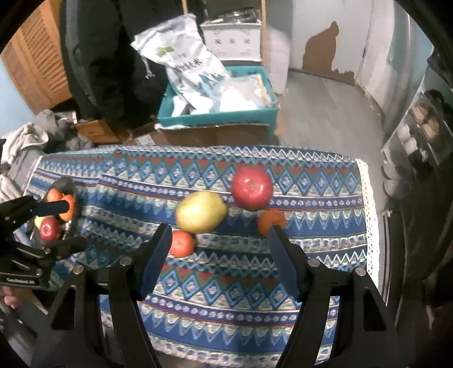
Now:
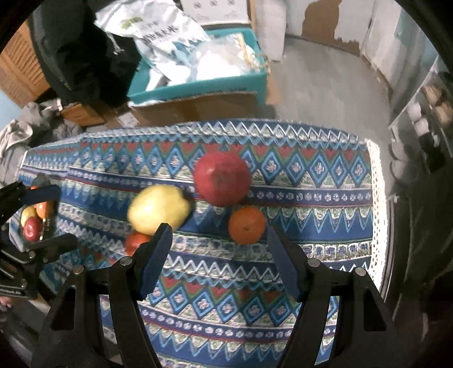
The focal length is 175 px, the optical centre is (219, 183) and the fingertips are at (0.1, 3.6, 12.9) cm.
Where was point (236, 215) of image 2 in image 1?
[262, 217]
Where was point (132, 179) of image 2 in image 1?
[170, 188]
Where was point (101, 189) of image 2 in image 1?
[137, 196]
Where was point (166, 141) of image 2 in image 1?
[203, 159]
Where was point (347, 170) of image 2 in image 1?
[342, 183]
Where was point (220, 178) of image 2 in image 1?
[253, 188]
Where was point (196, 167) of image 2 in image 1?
[230, 180]
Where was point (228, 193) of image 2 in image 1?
[257, 200]
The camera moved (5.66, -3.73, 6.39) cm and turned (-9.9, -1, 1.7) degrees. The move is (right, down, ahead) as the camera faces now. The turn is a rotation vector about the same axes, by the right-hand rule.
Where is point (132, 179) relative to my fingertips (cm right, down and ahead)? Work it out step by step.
Match in image 1: (170, 188)
Lens distortion: too large to triangulate
Depth by eye: about 27.3 cm
Right of the camera: about -14.8 cm
Down from the camera: about -0.7 cm
Offset = (right, down, depth) - fingertips = (-14.8, -0.7, 27.3) - (0.1, 3.6, 12.9) = (-14.9, -4.3, 14.4) cm
Is that point where the fingertips would close? no
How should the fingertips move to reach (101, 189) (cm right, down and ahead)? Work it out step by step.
Match in image 1: (137, 196)
Lens distortion: too large to triangulate
Depth by eye: about 27.3 cm
Right of the camera: about -22.0 cm
Down from the camera: about 1.1 cm
Offset = (right, down, depth) - fingertips = (-22.0, 1.1, 27.3) - (0.1, 3.6, 12.9) = (-22.1, -2.5, 14.4) cm
Is that point where the fingertips would close? no
